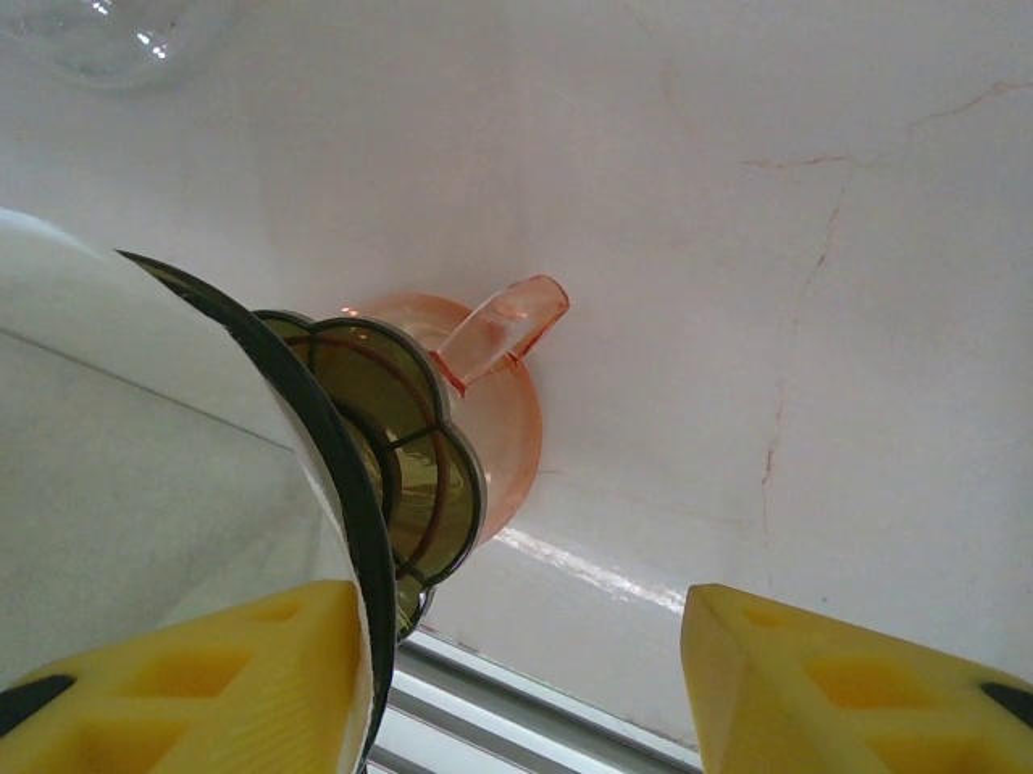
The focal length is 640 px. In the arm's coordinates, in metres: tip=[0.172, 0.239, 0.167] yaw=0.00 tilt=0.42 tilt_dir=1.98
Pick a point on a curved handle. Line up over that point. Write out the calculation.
Curved handle: at (514, 318)
Where the gripper would land: (591, 441)
Offset right in the image ≈ -0.018 m
Offset up in the image ≈ 0.046 m
Image right, in the arm's axes = (cos(yaw), sin(yaw)) = (cos(0.00), sin(0.00)) = (1.000, 0.000)
Image up, in the arm's axes = (-sin(yaw), cos(yaw)) = (0.000, 1.000)
Move = offset right × image right + offset up × image up = -0.018 × (1.000, 0.000) + 0.046 × (0.000, 1.000) = (-0.018, 0.046) m
New position = tip + move = (0.172, 0.239) + (-0.018, 0.046) = (0.154, 0.285) m
Distance to move = √((-0.018)² + 0.046²) = 0.049 m
Lined up already (within 0.02 m)? 0.049 ≥ 0.02, so no
